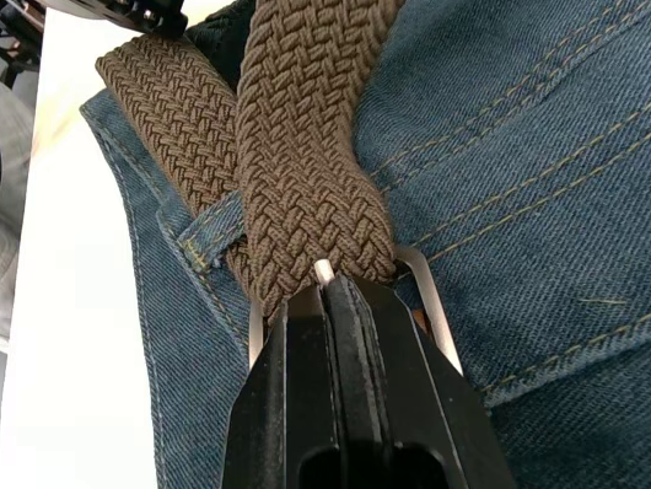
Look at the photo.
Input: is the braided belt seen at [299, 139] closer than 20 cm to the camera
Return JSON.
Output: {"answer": true}
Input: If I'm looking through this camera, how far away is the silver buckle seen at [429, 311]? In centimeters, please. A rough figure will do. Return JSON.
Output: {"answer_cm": 9}
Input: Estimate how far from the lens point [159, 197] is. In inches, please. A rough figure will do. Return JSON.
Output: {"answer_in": 7}
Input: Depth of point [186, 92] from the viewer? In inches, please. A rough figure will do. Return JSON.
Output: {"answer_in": 6}
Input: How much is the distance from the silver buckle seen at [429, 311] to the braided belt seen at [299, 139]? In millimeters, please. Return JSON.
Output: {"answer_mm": 50}
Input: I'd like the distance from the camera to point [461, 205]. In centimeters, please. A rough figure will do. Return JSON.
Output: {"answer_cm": 11}
